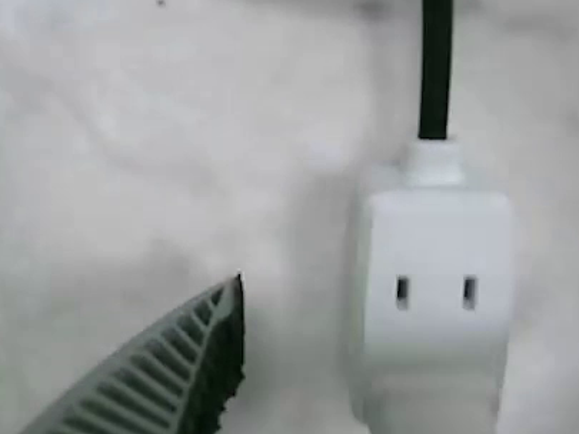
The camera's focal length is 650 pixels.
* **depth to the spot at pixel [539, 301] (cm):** 14.2
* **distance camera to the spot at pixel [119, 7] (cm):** 12.0
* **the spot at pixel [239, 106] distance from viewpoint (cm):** 12.5
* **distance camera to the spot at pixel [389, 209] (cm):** 11.8
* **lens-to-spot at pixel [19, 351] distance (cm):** 14.9
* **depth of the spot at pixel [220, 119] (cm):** 12.6
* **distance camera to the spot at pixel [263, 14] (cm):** 11.9
